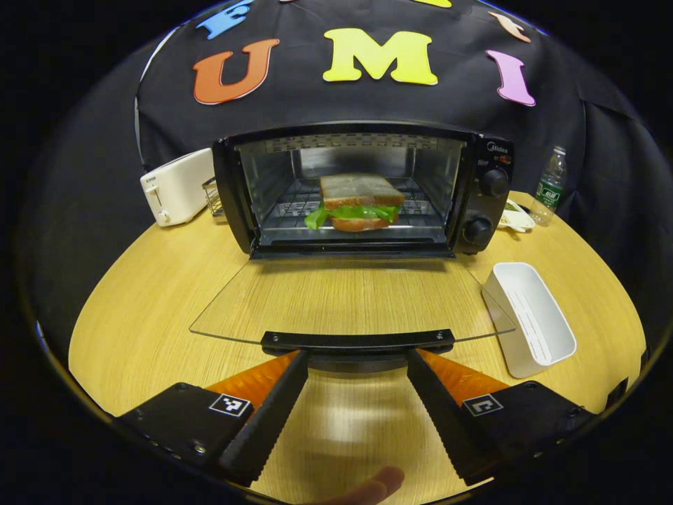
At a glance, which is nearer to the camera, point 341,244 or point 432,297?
point 432,297

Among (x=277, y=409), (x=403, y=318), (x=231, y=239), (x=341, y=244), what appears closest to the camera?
(x=277, y=409)

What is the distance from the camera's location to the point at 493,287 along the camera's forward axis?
19.4 cm

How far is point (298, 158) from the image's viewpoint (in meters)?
0.41

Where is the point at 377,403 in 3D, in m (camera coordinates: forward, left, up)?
(0.144, -0.030, -0.143)

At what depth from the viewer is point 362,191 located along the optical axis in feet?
0.85

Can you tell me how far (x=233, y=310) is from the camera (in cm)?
24.1

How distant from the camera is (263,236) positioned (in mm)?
292

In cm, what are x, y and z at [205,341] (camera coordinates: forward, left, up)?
(20.3, 15.2, -11.2)

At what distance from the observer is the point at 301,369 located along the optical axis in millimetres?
127

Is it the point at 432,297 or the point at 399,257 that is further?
the point at 399,257

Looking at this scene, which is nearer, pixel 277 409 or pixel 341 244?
pixel 277 409

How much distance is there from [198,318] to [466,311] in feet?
1.04

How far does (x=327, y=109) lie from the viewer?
1.675 feet

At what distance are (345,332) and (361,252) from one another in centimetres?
11.6

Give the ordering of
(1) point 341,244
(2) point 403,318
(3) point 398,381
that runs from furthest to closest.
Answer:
1. (1) point 341,244
2. (2) point 403,318
3. (3) point 398,381

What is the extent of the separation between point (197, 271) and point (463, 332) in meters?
0.37

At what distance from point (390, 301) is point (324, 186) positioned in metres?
0.18

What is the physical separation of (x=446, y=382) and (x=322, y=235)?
23.0 centimetres

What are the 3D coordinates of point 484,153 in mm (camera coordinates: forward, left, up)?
(173, -148, 119)

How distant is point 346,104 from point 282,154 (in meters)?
0.34

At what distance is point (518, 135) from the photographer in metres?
0.45

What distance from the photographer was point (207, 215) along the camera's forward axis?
46.1 cm
